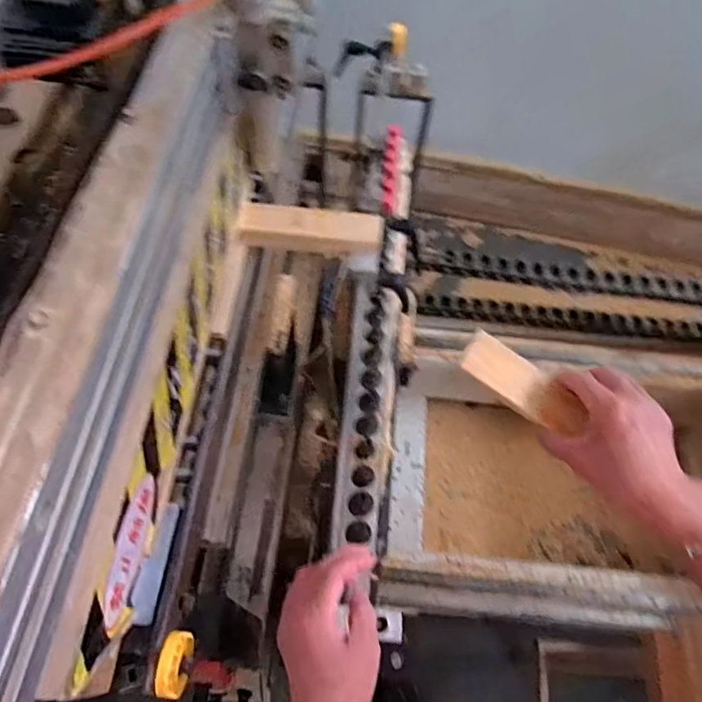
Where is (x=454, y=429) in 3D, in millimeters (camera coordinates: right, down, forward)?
(279, 211, 1453)

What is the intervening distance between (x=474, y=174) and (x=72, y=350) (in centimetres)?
162.0

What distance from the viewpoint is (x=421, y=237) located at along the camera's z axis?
180.2 cm

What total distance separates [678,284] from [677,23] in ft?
2.837

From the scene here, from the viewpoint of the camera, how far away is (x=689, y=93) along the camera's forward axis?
67.57 inches

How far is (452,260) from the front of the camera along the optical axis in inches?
52.41

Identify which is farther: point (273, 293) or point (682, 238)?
point (682, 238)

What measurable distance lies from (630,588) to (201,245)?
1.107 meters

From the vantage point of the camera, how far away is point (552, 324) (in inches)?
58.34

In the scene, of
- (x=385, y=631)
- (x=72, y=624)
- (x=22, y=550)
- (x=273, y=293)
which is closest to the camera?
(x=22, y=550)

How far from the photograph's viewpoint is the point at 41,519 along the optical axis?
0.266 metres

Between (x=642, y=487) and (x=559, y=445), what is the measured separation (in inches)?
2.92

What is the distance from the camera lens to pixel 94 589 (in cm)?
33.8

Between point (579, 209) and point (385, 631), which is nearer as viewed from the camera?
point (385, 631)

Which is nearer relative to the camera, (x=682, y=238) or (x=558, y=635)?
(x=558, y=635)

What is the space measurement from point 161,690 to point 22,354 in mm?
301

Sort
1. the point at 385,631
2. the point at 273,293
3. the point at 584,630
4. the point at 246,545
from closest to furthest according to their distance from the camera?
the point at 385,631 < the point at 273,293 < the point at 246,545 < the point at 584,630

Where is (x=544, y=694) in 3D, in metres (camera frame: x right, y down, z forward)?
(0.375, 0.666, 1.038)

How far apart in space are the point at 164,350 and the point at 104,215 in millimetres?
122

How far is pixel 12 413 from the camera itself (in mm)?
264

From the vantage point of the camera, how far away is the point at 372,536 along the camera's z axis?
1.952 feet

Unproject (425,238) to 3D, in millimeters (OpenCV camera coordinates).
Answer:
(248, -375, 1806)

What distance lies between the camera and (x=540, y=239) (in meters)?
1.777
